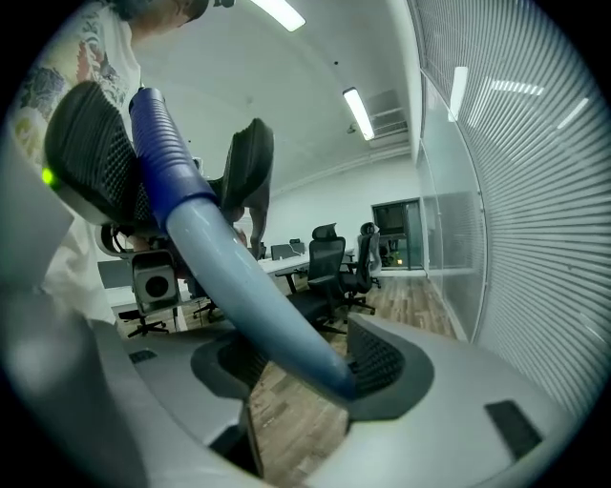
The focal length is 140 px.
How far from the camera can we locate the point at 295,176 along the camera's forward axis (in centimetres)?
440.2

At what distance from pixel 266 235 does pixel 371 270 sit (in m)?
4.098

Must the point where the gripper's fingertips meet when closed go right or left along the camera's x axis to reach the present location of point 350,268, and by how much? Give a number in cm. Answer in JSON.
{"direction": "right", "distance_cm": 64.6}

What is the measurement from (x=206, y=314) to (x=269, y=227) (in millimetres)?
3854

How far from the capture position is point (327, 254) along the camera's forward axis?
4.798 feet

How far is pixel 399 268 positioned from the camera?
3.471m

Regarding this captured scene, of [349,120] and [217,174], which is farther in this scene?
[217,174]

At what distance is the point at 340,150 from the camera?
3.498 metres

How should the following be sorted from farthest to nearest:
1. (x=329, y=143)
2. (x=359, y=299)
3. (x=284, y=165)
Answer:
(x=284, y=165) → (x=329, y=143) → (x=359, y=299)

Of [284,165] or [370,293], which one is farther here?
[284,165]

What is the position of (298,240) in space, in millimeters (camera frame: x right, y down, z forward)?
(-356, -168, 4652)

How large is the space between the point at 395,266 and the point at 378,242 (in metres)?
1.422

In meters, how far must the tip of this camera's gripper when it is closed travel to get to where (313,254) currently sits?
1.527

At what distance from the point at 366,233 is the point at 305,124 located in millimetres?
2733

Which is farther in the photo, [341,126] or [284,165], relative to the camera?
[284,165]

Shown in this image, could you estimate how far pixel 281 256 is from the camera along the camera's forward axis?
238.2 centimetres

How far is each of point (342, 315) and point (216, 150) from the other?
4372 mm

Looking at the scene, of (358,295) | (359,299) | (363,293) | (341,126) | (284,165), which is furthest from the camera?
(284,165)

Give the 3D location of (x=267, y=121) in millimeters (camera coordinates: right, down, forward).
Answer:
(-863, -2591, 2379)

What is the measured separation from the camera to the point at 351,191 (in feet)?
12.030

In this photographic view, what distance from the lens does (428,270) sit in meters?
2.635

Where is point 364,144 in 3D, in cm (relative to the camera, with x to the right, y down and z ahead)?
(141.0, -261.5, 311.9)

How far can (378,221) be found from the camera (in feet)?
11.878

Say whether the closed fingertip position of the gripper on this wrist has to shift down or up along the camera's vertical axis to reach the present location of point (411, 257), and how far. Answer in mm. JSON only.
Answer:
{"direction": "down", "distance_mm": 260}

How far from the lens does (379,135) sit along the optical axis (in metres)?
2.501

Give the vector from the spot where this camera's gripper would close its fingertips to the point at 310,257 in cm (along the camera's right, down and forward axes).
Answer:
(2.4, 8.7, 155.8)

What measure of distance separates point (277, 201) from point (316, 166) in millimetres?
1890
